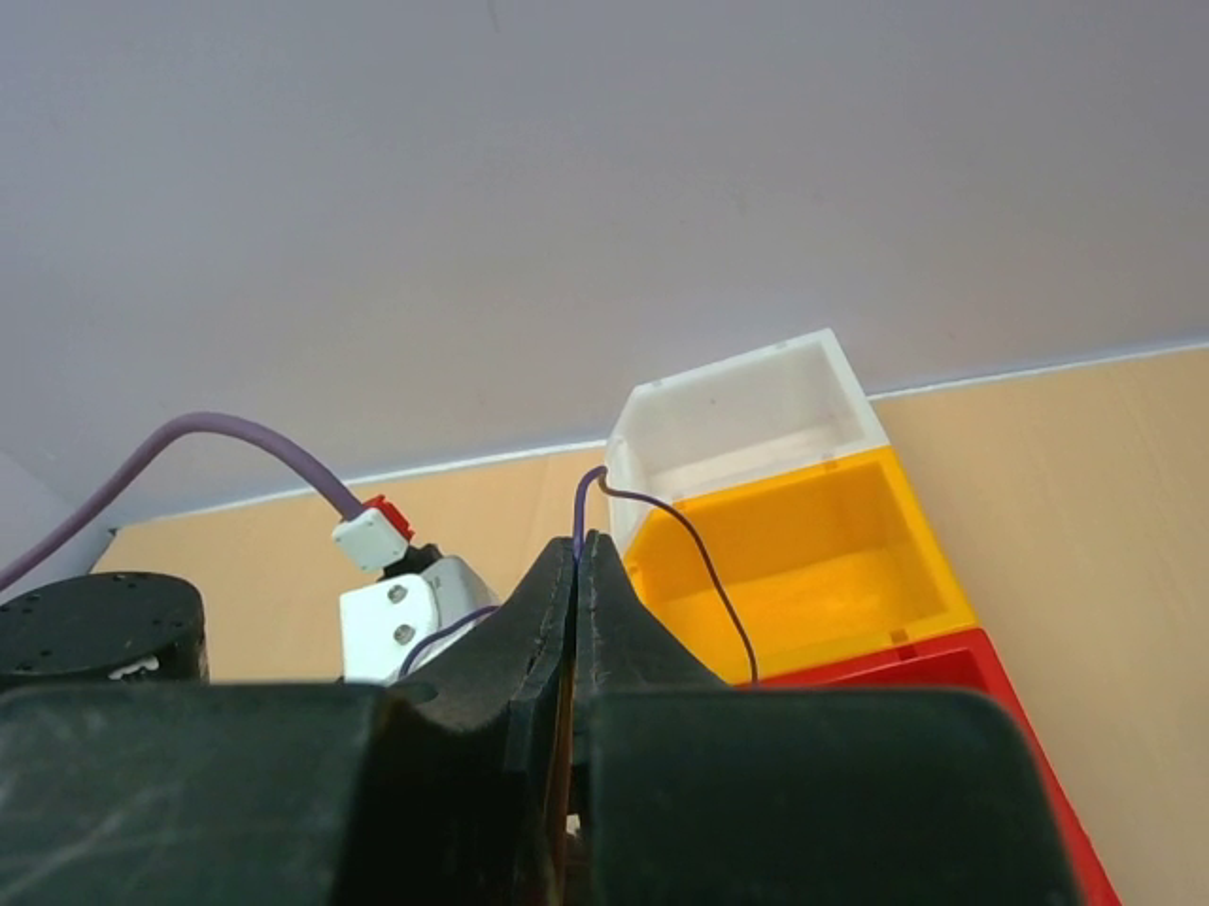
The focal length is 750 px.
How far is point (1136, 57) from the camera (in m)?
0.371
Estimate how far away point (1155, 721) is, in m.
0.343
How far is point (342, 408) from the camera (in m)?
0.630
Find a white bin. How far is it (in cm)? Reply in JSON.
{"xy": [783, 406], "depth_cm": 52.2}
